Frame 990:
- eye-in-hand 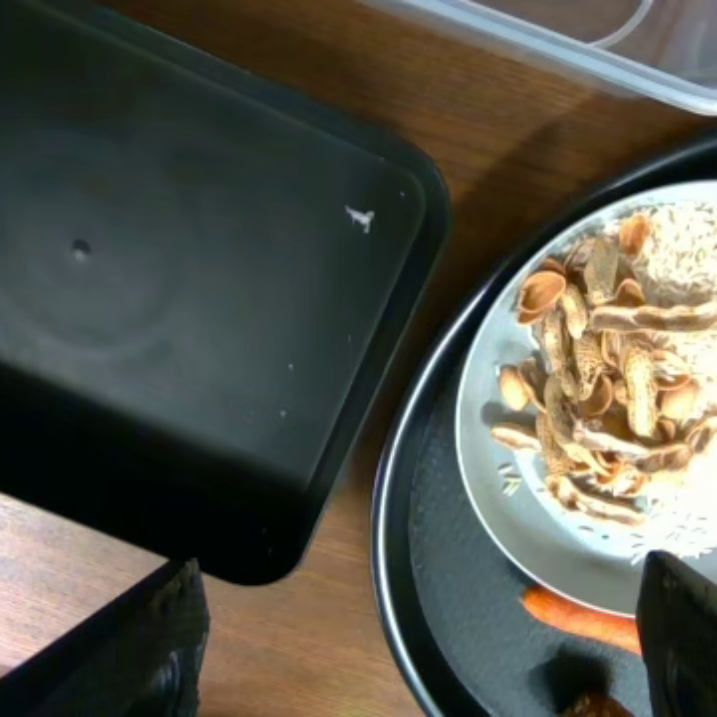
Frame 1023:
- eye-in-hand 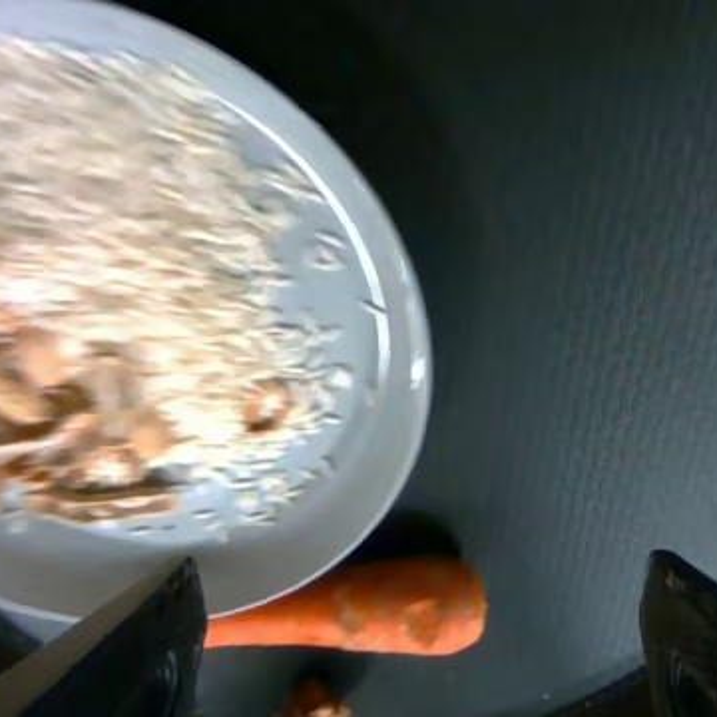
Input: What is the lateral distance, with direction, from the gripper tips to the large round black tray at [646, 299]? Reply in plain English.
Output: I'd say 7 cm to the right.
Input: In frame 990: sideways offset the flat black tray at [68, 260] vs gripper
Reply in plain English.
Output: Roughly 15 cm to the left.
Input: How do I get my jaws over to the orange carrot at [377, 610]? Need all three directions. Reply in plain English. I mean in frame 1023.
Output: The fingertips need to go 2 cm to the left, 9 cm down and 8 cm forward.
